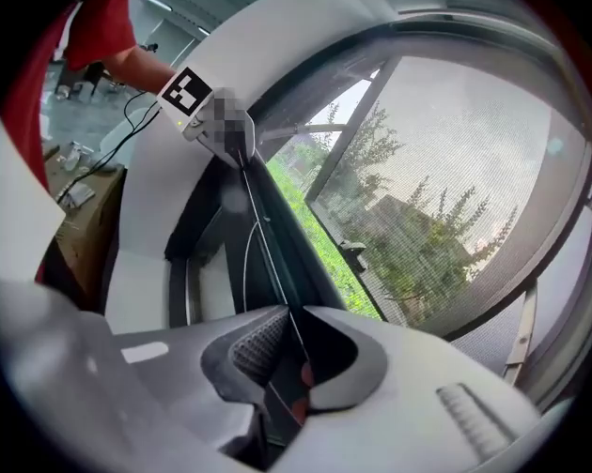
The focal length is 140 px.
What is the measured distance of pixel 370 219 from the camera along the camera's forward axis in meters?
0.423

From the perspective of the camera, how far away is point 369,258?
419 millimetres

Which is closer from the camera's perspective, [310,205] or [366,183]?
[366,183]

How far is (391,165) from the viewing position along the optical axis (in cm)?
35.7

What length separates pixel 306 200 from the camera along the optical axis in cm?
63.3

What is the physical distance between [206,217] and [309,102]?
1.871ft

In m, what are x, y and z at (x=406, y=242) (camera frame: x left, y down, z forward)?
(-0.299, 0.017, 0.332)

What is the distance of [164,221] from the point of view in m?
0.463

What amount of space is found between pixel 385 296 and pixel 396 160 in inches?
15.91

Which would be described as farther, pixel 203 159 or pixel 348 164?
pixel 348 164

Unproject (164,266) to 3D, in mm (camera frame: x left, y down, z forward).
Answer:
(677, 154, 580)

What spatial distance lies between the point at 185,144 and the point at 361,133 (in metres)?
0.581

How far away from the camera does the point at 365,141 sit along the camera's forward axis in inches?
16.51

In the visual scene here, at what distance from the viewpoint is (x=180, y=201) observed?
442 mm

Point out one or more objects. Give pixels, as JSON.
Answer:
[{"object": "bar", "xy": [264, 240]}]

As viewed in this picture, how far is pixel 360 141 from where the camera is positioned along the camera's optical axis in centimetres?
43.3

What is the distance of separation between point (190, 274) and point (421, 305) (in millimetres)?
950

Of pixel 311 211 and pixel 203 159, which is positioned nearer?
pixel 203 159
